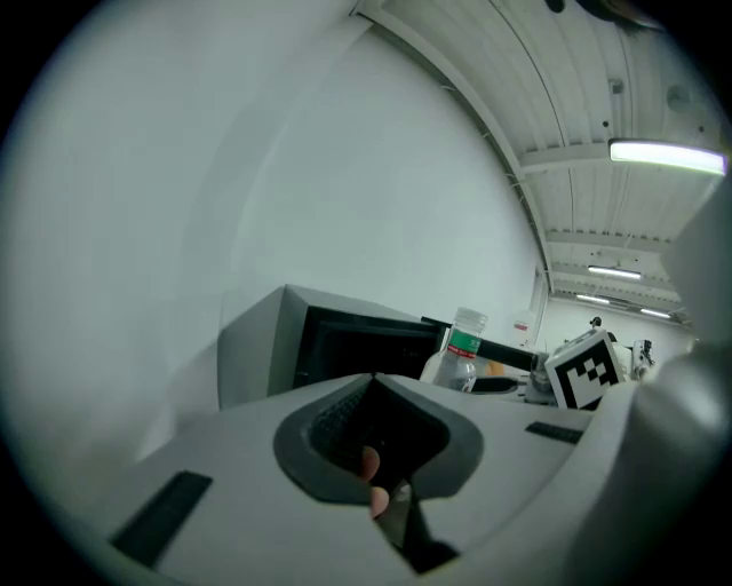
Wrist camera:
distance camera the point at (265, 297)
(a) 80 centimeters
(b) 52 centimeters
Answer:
(b)
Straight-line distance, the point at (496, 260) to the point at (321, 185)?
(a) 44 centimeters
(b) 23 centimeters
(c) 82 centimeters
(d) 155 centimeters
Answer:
(d)
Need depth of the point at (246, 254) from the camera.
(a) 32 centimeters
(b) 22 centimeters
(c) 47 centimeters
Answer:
(c)
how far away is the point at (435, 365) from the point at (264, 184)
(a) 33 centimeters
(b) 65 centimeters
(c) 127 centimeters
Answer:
(b)
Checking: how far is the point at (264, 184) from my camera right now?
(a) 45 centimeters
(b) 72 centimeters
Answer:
(a)
